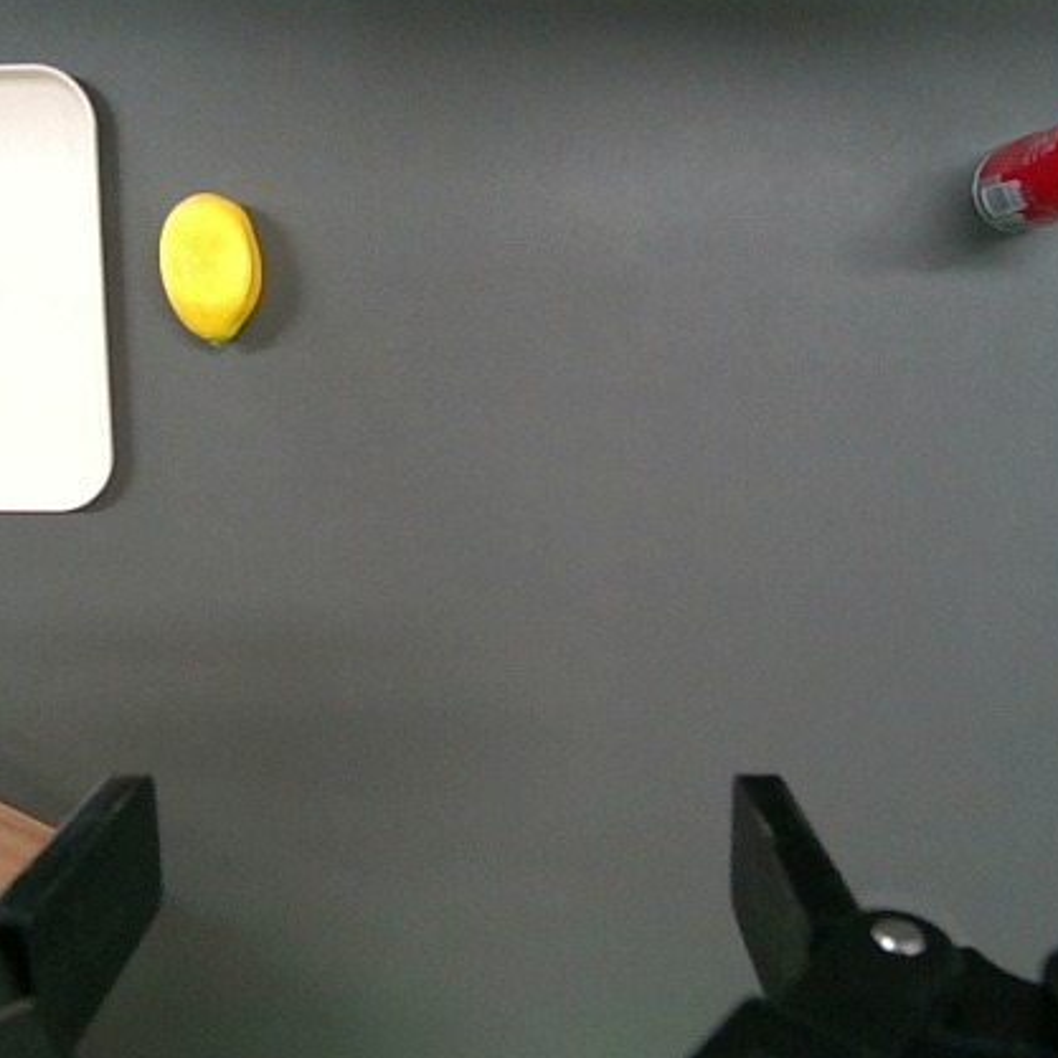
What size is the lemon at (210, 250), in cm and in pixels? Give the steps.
Real span ≈ 8.5 cm
Edges: (210, 194), (210, 341)
Span in pixels = 341 − 194 = 147 px
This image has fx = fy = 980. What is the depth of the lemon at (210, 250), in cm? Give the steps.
Depth = focal length × real span / span in pixels = 980 × 8.5 / 147 = 56.7 cm
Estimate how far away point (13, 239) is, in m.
0.596
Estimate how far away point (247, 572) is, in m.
0.621
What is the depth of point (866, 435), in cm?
60.5
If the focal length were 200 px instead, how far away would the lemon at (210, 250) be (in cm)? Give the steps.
Depth = focal length × real span / span in pixels = 200 × 8.5 / 147 = 11.6 cm
